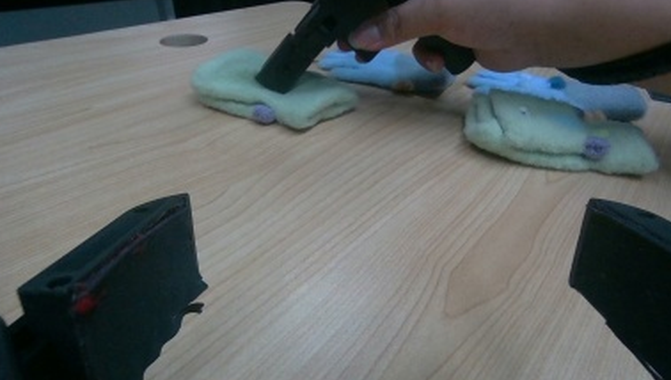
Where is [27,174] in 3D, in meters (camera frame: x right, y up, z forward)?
(-0.169, 0.008, 0.216)

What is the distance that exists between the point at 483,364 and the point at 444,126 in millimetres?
188

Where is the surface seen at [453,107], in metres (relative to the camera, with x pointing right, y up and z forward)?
(0.097, 0.067, 0.313)

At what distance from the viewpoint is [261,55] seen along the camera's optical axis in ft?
1.043

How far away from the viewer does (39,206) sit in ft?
0.642

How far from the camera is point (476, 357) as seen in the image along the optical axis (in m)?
0.136

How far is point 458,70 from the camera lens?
271 millimetres

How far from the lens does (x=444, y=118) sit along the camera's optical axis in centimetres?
29.6

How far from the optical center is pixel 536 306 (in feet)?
0.511

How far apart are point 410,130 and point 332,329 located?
173 mm

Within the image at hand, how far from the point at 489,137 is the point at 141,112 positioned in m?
0.243

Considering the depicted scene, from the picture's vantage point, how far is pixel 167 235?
78 millimetres

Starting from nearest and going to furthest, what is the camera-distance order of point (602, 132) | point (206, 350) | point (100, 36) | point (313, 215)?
point (206, 350) < point (313, 215) < point (602, 132) < point (100, 36)

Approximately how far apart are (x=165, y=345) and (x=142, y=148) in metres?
0.148

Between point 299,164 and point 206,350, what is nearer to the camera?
point 206,350

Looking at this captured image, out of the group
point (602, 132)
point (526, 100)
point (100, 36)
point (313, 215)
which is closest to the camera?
point (313, 215)

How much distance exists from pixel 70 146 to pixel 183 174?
0.271ft

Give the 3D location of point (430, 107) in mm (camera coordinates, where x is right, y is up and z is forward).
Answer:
(77, 67, 311)

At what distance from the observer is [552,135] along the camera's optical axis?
0.772ft

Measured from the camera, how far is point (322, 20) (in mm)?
232

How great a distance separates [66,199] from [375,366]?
175mm

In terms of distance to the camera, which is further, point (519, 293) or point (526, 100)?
point (526, 100)

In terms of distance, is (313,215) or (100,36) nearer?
(313,215)
